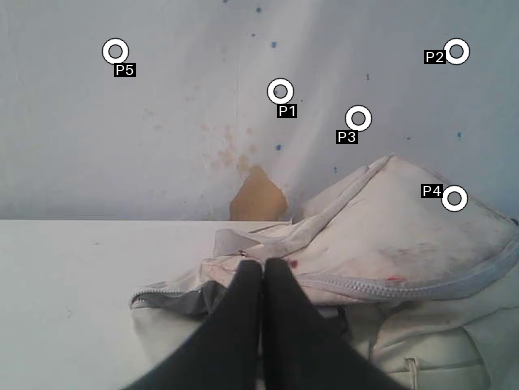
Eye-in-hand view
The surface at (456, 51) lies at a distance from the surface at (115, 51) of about 23.3 inches.
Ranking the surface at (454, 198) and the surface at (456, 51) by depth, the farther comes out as the surface at (456, 51).
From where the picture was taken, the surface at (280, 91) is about 28.4 inches away.
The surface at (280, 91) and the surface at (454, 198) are 13.7 inches apart.
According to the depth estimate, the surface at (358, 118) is 28.9 inches from the camera.
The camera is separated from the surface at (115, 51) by 27.5 inches.
